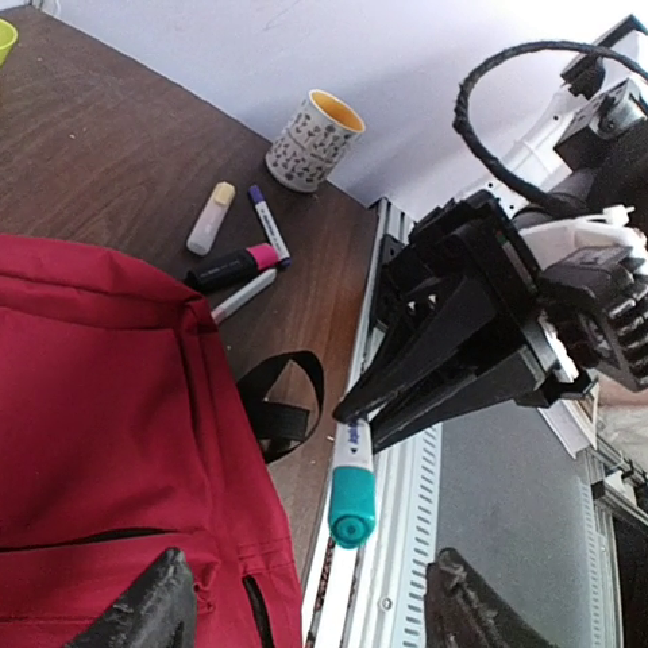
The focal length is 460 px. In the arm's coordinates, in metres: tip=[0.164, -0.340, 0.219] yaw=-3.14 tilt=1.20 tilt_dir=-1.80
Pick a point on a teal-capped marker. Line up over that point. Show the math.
Teal-capped marker: at (353, 482)
Where the gripper would land: (133, 616)
Gap right in the picture: about 0.018 m
Gap up in the picture: about 0.030 m
Picture right, in the arm's axes = (cos(yaw), sin(yaw)) = (cos(-3.14), sin(-3.14)) = (-1.000, -0.002)
Picture up, in the arm's axes = (-sin(yaw), cos(yaw)) = (0.002, -1.000)
Move = gap right * picture right + gap up * picture up = 0.018 * (-1.000, -0.002) + 0.030 * (0.002, -1.000) = (-0.018, -0.030) m
Target = tip + move = (0.164, -0.340) + (-0.018, -0.030) = (0.146, -0.370) m
Length of the move = sqrt((-0.018)^2 + (-0.030)^2) = 0.035 m
Lined up before moving (within 0.02 m)? 0.035 >= 0.02, so no
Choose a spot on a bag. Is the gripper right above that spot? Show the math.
Bag: at (58, 438)
Where the gripper would land: (133, 616)
Gap right in the picture: about -0.069 m
Gap up in the picture: about 0.081 m
Picture right, in the arm's axes = (cos(yaw), sin(yaw)) = (cos(-3.14), sin(-3.14)) = (-1.000, -0.002)
Picture up, in the arm's axes = (-sin(yaw), cos(yaw)) = (0.002, -1.000)
Move = gap right * picture right + gap up * picture up = -0.069 * (-1.000, -0.002) + 0.081 * (0.002, -1.000) = (0.069, -0.081) m
Target = tip + move = (0.164, -0.340) + (0.069, -0.081) = (0.233, -0.421) m
Length of the move = sqrt(0.069^2 + (-0.081)^2) = 0.106 m
Lined up (within 0.02 m)? 0.106 >= 0.02, so no
